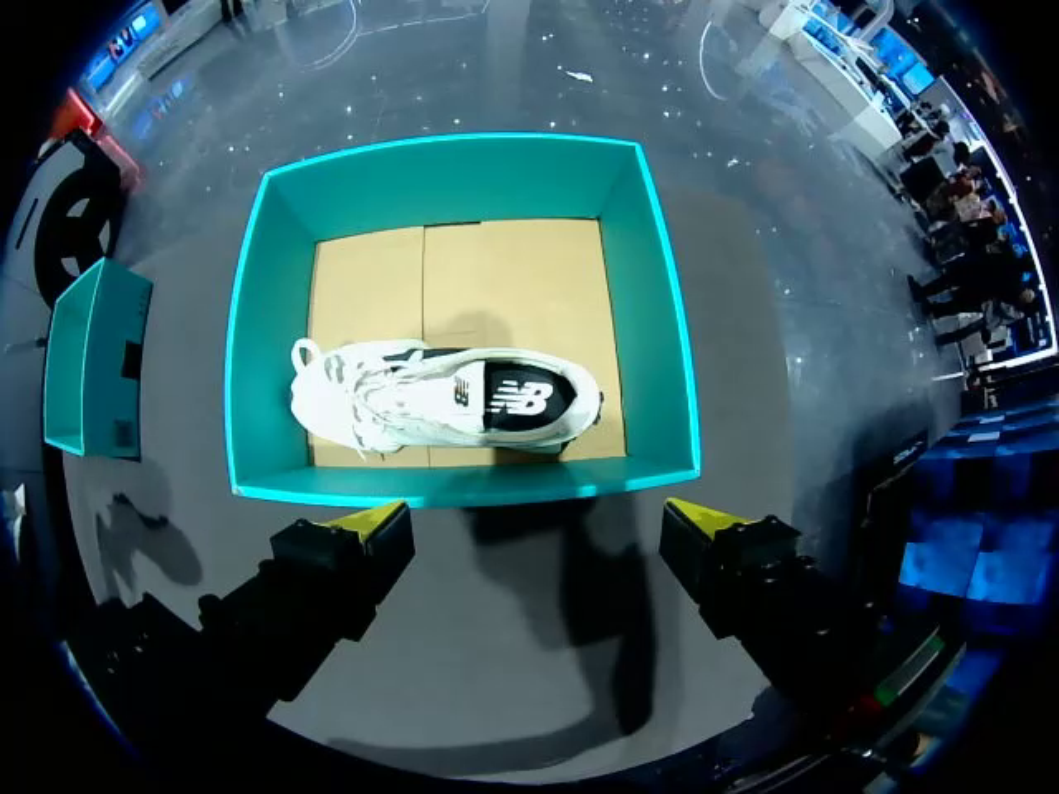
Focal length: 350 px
[request] Is the shoe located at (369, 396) narrow enough to fit between the fingers when they open to 10 cm? Return a boolean.
[reply] True
[request] To sit in the horizontal centre of the image, should the shoe move right or left?
[reply] right
[request] relative to the teal shoebox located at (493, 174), is the shoe down or up in the photo
[reply] down
